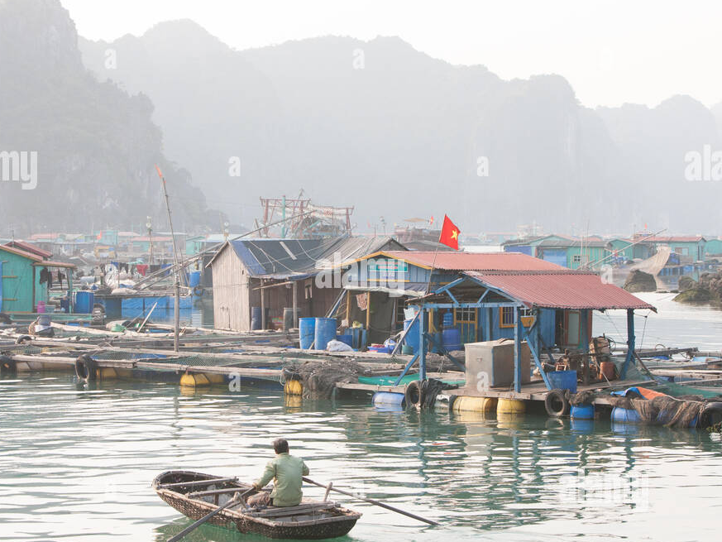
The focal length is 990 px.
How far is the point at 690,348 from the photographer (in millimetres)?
34772

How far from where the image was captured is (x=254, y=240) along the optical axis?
42622 mm

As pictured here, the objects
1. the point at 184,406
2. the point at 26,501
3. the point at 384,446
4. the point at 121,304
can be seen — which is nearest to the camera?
the point at 26,501

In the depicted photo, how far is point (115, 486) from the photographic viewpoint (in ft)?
57.3

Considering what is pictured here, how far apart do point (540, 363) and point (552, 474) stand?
646 cm

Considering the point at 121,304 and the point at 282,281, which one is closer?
the point at 282,281

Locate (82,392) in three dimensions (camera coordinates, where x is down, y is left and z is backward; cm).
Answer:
(383, 877, -3090)

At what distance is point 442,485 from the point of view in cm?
1769

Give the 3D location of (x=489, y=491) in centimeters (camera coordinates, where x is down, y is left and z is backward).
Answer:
(388, -226, -1727)

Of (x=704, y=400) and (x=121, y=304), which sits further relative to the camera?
(x=121, y=304)

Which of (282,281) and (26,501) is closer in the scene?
(26,501)

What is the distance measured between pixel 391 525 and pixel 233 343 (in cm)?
2343

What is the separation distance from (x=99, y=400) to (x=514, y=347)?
1245 centimetres

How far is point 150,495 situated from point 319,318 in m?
18.0

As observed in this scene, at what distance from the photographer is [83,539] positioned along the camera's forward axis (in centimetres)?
1409

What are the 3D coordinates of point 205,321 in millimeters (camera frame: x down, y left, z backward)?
(3153, 9709, -61503)

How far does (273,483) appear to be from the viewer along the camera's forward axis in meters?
14.3

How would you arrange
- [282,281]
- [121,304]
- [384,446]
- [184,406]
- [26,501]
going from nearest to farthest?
[26,501], [384,446], [184,406], [282,281], [121,304]

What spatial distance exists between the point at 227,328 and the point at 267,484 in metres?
29.4

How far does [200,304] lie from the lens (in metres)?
72.1

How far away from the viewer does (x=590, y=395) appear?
80.0 feet

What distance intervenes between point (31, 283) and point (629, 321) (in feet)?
111

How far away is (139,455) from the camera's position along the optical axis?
20.5m
